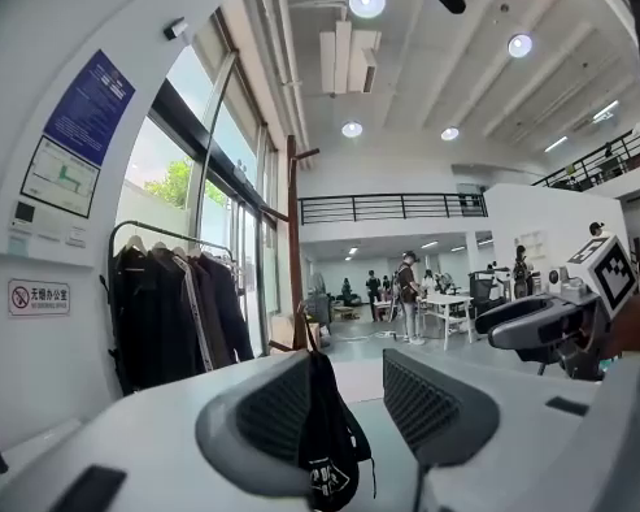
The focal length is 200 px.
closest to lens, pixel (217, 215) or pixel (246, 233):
pixel (217, 215)
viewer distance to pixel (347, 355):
2.90 m
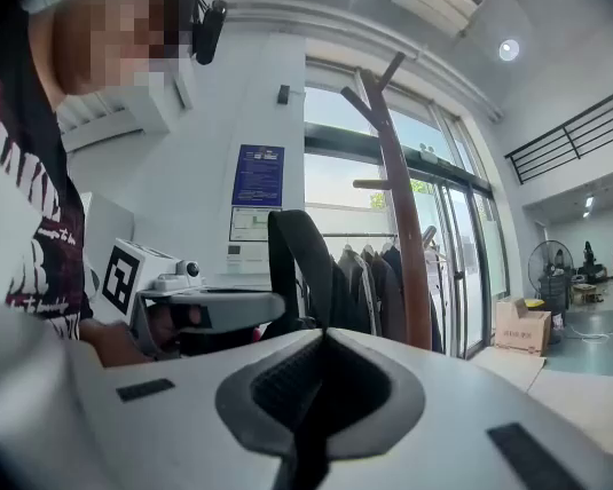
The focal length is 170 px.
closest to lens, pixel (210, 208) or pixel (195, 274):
pixel (195, 274)
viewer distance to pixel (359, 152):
1.60 m
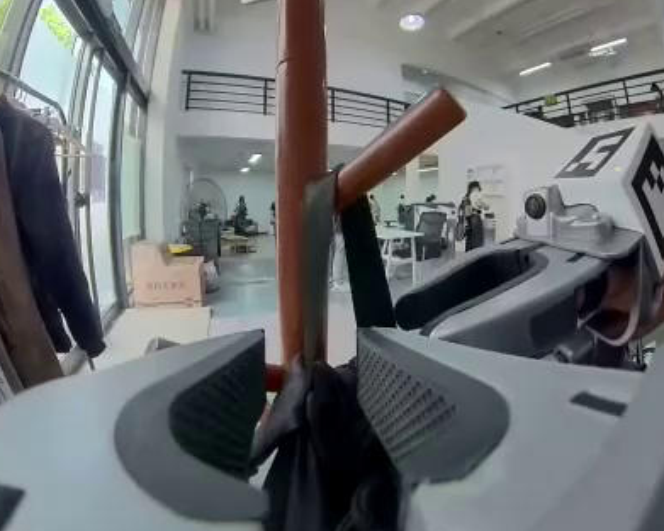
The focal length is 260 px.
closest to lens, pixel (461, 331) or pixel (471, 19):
pixel (461, 331)
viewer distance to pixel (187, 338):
1.96 m
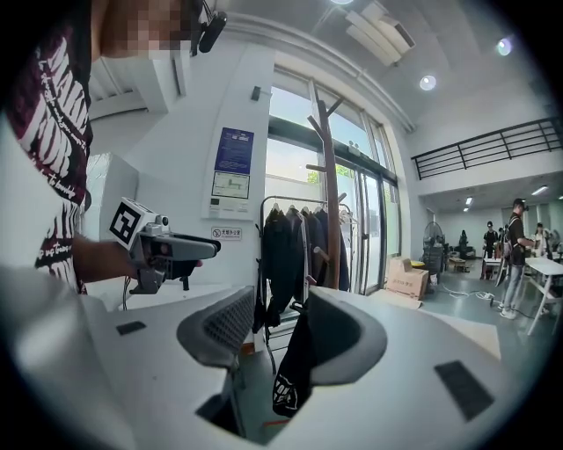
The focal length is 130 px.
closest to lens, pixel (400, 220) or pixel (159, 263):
pixel (159, 263)
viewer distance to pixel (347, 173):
2.10 m
